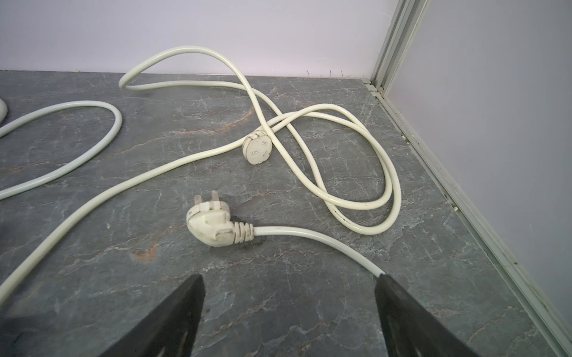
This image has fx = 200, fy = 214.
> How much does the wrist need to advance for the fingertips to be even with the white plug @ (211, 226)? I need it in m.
0.063 meters
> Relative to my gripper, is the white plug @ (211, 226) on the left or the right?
left
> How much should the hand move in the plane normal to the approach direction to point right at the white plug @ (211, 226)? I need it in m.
left 0.059 meters / down 0.020 meters
